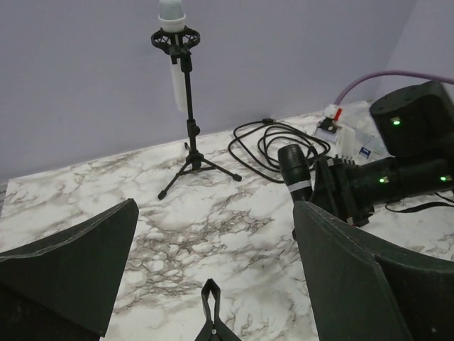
Is the tripod to the gripper's left or to its right?
left
how far ahead of the gripper tips is the tripod along its axis
Give it in m. Roughly is fine.
roughly 0.40 meters
how far r the fingers from the black clip at x=215, y=330
Give it in m. Roughly is fine.
roughly 0.15 meters
